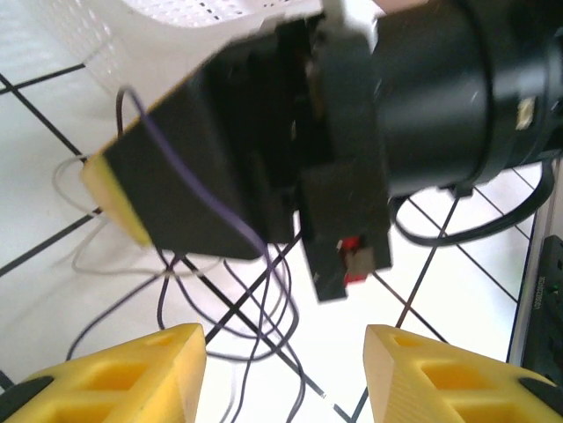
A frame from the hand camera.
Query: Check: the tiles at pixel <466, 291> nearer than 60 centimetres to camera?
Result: yes
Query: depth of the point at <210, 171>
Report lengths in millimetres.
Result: 96
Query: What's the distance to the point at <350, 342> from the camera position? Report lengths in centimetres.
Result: 23.7
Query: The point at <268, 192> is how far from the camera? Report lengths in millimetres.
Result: 103
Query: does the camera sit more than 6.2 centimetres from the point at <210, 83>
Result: yes
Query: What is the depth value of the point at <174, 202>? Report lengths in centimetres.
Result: 10.3
